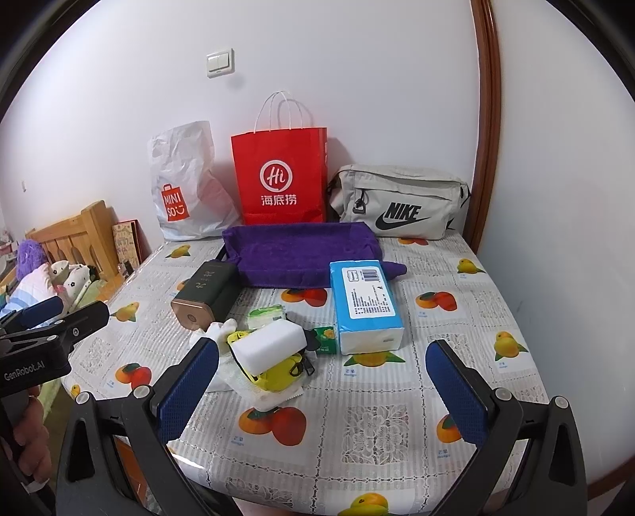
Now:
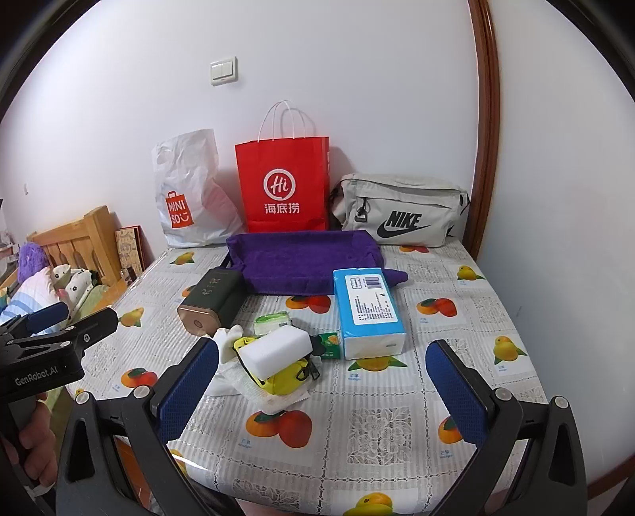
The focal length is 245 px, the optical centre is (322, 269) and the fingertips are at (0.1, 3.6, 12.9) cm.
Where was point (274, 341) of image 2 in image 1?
[268, 335]
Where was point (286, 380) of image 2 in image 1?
[279, 376]
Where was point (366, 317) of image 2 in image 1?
[362, 311]
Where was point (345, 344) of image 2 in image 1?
[341, 339]
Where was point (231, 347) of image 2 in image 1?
[224, 341]
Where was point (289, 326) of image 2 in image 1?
[284, 320]
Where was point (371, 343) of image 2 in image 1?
[368, 337]
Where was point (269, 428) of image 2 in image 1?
[262, 425]
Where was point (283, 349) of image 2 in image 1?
[276, 344]
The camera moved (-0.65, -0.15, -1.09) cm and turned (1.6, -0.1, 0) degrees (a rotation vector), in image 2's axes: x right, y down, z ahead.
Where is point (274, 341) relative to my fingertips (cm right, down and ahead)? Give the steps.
In image 1: (268, 335)
Lens distortion: small
With the camera's turn undone = (268, 335) rotated by (-1.6, 0.1, 0) degrees = (268, 342)
Disparity in x = 268 − 274 = -6 px, too small to triangulate
Estimated depth ≈ 29.1 cm
Right of the camera ≈ -6.0 cm
Down from the camera ≈ 8.9 cm
From the fingertips = (right, down, depth) − fingertips = (-6.0, 8.9, 29.1) − (0.1, 3.6, 12.9) = (-6.1, 5.3, 16.2) cm
Between the fingers? no
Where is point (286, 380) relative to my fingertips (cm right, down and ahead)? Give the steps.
In image 1: (279, 376)
Lens distortion: small
With the camera's turn undone = (279, 376) rotated by (-1.6, 0.1, 0) degrees = (279, 384)
Disparity in x = 279 − 286 = -7 px, too small to triangulate
Estimated depth ≈ 27.6 cm
Right of the camera ≈ -4.4 cm
Down from the camera ≈ 13.5 cm
From the fingertips = (right, down, depth) − fingertips = (-4.4, 13.5, 27.6) − (0.1, 3.6, 12.9) = (-4.5, 9.9, 14.7) cm
Between the fingers? no
